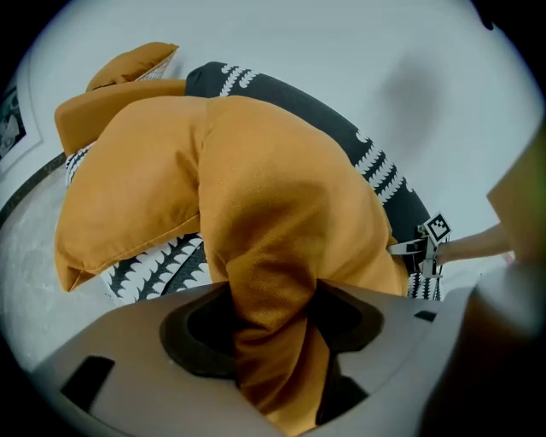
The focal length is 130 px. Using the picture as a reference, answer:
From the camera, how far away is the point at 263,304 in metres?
0.067

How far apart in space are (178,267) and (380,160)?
0.594 meters

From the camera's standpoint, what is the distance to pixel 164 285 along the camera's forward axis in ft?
0.438

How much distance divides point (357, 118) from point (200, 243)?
1.912ft

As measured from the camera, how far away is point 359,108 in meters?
0.317

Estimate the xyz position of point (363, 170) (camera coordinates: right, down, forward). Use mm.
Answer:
(300, -157, 369)

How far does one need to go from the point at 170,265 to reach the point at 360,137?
22.77 inches

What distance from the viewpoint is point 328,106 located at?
0.355 metres

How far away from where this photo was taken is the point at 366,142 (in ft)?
1.115

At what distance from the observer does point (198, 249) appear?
0.185 meters

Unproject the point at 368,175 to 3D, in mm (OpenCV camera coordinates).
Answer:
(317, -141, 371)

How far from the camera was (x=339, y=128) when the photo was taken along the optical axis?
34.7 centimetres

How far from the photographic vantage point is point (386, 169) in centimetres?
34.7

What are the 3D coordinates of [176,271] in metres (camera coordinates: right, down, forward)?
(-0.141, 0.079, 0.152)

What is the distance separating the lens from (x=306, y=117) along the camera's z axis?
35.9 centimetres
